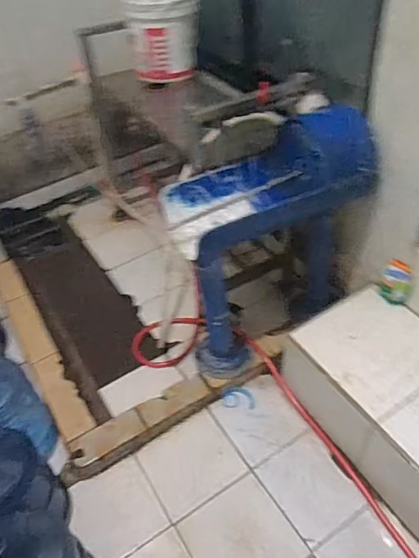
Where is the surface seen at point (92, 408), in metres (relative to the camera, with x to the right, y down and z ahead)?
(-0.427, 0.476, 1.743)

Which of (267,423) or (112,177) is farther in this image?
(112,177)

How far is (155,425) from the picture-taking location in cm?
157.2

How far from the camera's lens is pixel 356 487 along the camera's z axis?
1.447 meters

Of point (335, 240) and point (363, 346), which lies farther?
point (335, 240)

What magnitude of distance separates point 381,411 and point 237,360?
545 mm

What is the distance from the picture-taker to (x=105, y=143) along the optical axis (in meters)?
2.406

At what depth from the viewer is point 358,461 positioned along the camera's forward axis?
58.30 inches

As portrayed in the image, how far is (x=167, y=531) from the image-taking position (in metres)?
1.447

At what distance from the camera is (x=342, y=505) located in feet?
4.675

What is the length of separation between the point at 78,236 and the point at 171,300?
70.8 cm

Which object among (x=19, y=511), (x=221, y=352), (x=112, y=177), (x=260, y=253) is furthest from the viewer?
(x=112, y=177)

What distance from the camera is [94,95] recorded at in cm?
232.7

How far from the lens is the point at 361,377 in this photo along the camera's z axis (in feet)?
4.618

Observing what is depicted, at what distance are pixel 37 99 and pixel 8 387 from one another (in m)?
1.586

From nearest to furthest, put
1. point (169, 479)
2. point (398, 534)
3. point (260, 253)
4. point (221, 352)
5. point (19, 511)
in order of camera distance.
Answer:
point (19, 511) < point (398, 534) < point (169, 479) < point (221, 352) < point (260, 253)

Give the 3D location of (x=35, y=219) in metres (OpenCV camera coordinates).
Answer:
(-0.964, -0.326, 2.639)

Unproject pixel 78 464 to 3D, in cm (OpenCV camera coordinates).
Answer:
(-42.8, 60.8, 155.9)

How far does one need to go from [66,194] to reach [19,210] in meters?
0.265

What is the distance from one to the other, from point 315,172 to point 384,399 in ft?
2.288

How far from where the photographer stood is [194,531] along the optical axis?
1.442 metres

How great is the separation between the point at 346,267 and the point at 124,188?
126.9 centimetres
